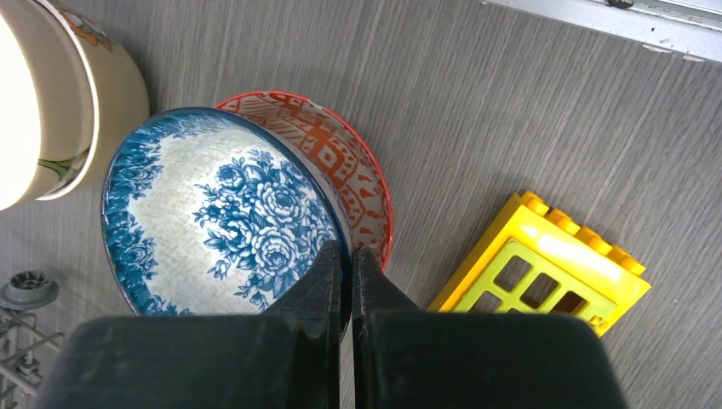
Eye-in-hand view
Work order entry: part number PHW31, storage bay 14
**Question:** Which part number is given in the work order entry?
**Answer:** PHW31

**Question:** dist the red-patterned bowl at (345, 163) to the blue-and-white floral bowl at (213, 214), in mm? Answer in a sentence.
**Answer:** From the red-patterned bowl at (345, 163) to the blue-and-white floral bowl at (213, 214) it is 73 mm.

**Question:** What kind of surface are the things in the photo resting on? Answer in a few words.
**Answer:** A grey wood-grain surface

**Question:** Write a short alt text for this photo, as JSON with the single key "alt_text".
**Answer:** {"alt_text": "A dark gripper at a blue floral bowl above a red-patterned bowl, with a yellow toy block nearby"}

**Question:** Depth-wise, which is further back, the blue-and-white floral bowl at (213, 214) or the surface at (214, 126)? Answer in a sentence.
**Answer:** Comparing the surface at (214, 126) and the blue-and-white floral bowl at (213, 214), the more distant object is the blue-and-white floral bowl at (213, 214).

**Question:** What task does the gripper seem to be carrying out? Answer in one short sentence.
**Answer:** It seems to be stacking or unstacking patterned bowls.

